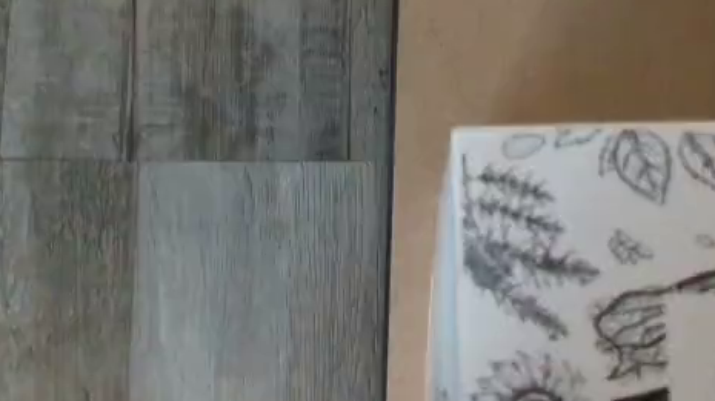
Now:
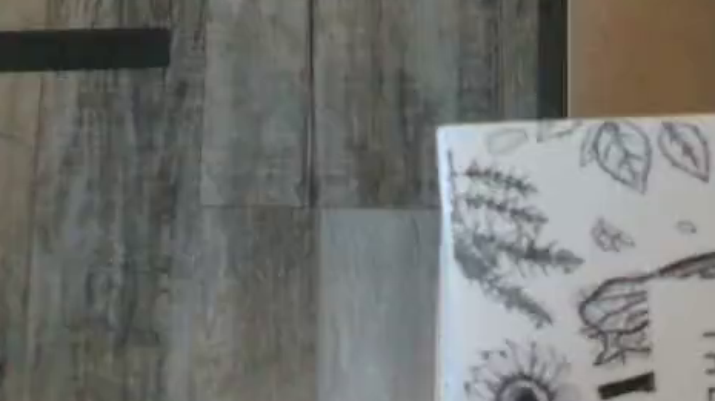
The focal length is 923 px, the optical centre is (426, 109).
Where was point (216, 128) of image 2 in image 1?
[21, 70]
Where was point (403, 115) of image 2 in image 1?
[238, 58]
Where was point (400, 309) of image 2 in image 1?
[229, 274]
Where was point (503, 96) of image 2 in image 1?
[352, 36]
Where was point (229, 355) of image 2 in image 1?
[31, 326]
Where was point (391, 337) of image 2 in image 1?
[217, 305]
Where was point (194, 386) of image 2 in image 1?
out of view
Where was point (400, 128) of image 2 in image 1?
[234, 72]
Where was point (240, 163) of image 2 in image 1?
[49, 110]
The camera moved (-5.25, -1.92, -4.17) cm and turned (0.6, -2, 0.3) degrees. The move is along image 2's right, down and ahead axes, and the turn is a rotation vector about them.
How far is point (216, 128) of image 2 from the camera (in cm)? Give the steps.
Same point in image 1: (21, 70)
Lens distortion: small
Corrected for the turn = (21, 70) rotated by (-0.6, 2, -0.3) degrees = (59, 82)
Disparity in x = 59 - 216 = -157 px
Pixels from centre = 59 - 426 = -367 px
Depth = (focal length × move right - pixels from centre × move ahead) / disparity = (923 × (-5.25) - (-367) × (-4.17)) / (-157) = (-4845.75 - 1530.39) / (-157) = -6376.14 / (-157) = 40.6 cm
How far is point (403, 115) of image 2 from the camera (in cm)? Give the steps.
Same point in image 1: (238, 58)
Lens distortion: small
Corrected for the turn = (238, 58) rotated by (-0.6, 2, -0.3) degrees = (271, 69)
Disparity in x = 271 - 403 = -132 px
Pixels from centre = 271 - 426 = -155 px
Depth = (focal length × move right - pixels from centre × move ahead) / disparity = (923 × (-5.25) - (-155) × (-4.17)) / (-132) = (-4845.75 - 646.35) / (-132) = -5492.1 / (-132) = 41.6 cm
